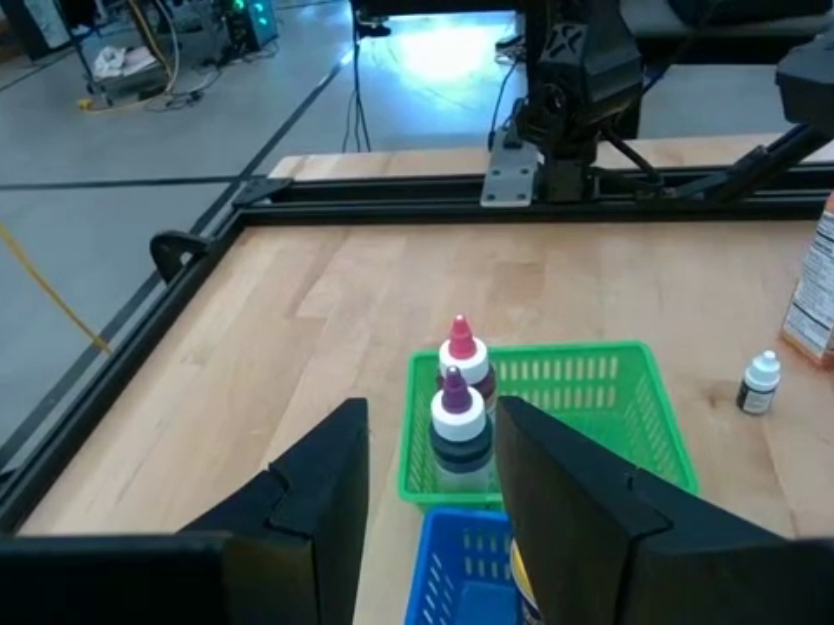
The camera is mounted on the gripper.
Is the green basket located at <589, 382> left or right of the gripper, and by how much? Answer in inches. Leave out the unit. Count left as positive.

-5.1

What distance is the pink-tipped red bottle located at <463, 353> from the robot's fingertips? Answer in inches. Leave out the unit.

7.6

Along the approach vector, what's the offset from the TCP to the green basket? Answer in inches. Leave out the unit.

9.2

